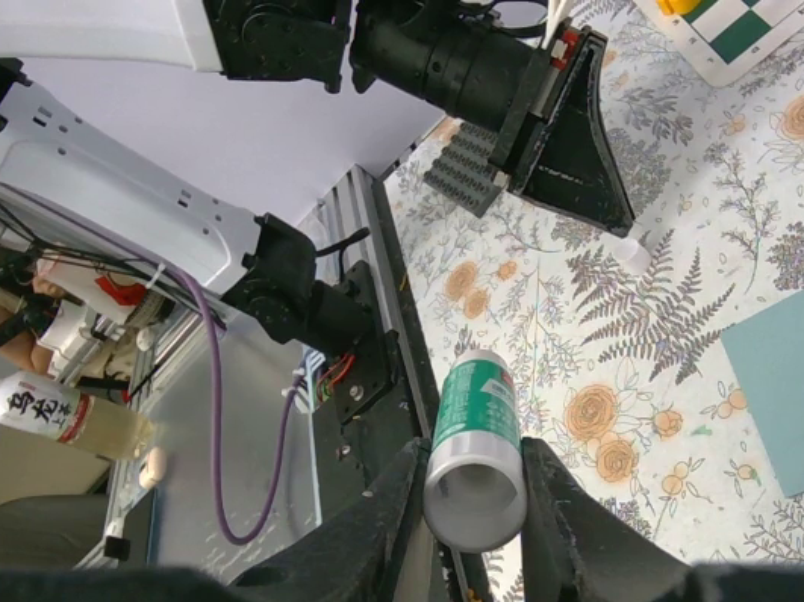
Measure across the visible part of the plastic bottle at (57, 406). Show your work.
True size: about 7.0 cm
Edges: (48, 436), (64, 385)
Size in pixels = sqrt((64 - 48)^2 + (436 - 385)^2) = 53 px
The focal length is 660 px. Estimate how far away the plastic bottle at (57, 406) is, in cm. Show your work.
Depth = focal length * true size / size in pixels = 660 * 7.0 / 53 = 87.2 cm
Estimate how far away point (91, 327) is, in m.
1.369
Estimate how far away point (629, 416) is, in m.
0.413
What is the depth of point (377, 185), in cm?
83.3
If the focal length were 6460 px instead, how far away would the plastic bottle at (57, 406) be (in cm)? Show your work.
Depth = focal length * true size / size in pixels = 6460 * 7.0 / 53 = 853.2 cm
